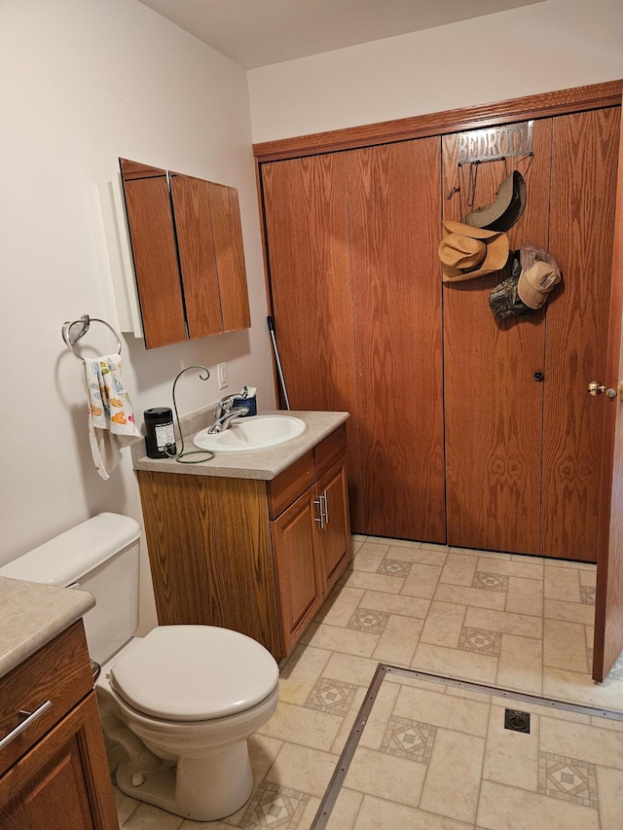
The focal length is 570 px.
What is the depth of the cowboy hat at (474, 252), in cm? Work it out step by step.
Edge pixels: (438, 252), (509, 252)
Actual size ~ 30.7 cm
Size in pixels = 509 - 438 = 71 px
Distance from the camera = focal length * actual size / size in pixels = 570 * 30.7 / 71 = 246.5 cm
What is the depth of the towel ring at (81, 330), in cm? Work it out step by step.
Edge pixels: (62, 338), (120, 338)
Actual size ~ 18.0 cm
Size in pixels = 120 - 62 = 58 px
Distance from the camera = focal length * actual size / size in pixels = 570 * 18.0 / 58 = 176.9 cm
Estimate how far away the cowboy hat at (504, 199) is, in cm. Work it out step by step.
Edge pixels: (467, 225), (521, 174)
Actual size ~ 31.6 cm
Size in pixels = sqrt((521 - 467)**2 + (225 - 174)**2) = 74 px
Distance from the camera = focal length * actual size / size in pixels = 570 * 31.6 / 74 = 243.4 cm
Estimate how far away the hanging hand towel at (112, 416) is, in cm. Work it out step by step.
Edge pixels: (87, 357), (107, 479)
Actual size ~ 37.4 cm
Size in pixels = sqrt((107 - 87)**2 + (479 - 357)**2) = 124 px
Distance from the camera = focal length * actual size / size in pixels = 570 * 37.4 / 124 = 171.9 cm
